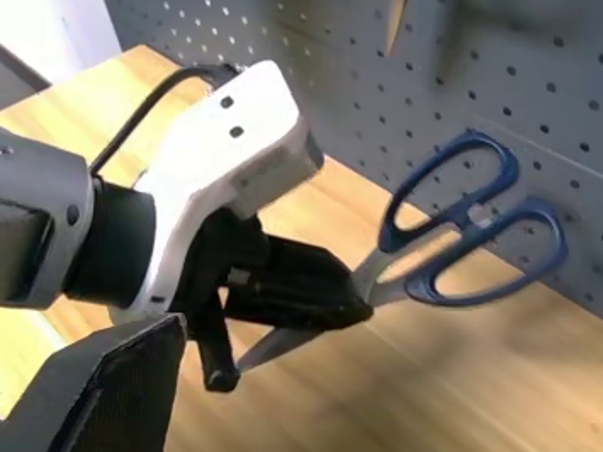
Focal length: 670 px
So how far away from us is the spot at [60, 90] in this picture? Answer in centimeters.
65.1
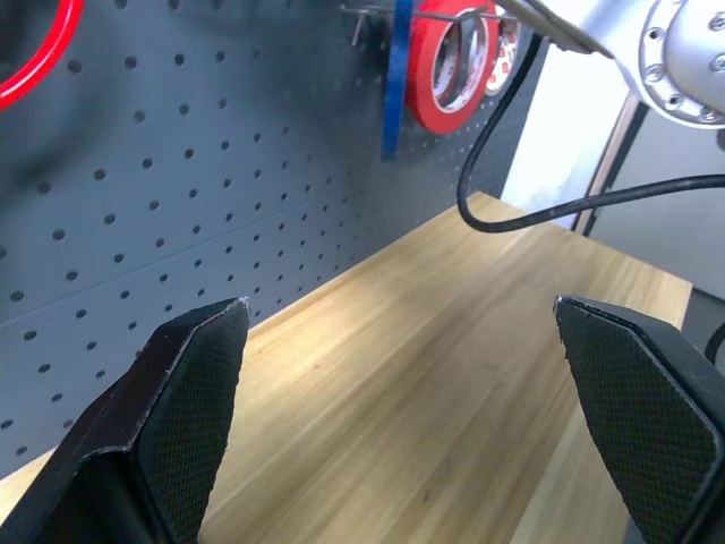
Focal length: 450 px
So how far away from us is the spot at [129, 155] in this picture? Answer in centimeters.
22.1
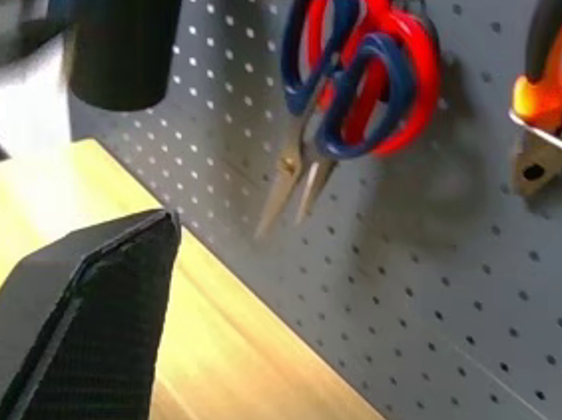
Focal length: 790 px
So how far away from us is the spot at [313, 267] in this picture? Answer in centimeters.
55.8
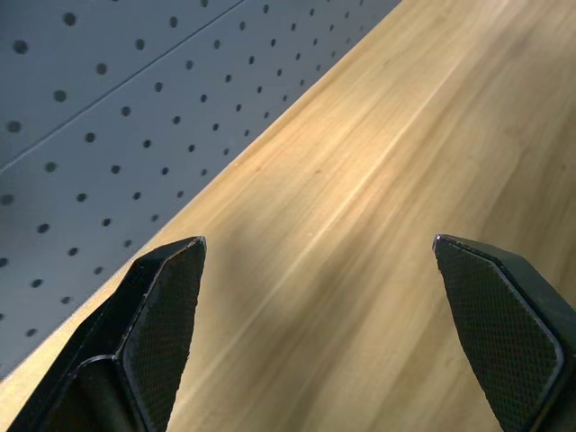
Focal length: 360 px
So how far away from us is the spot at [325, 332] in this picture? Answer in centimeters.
20.2
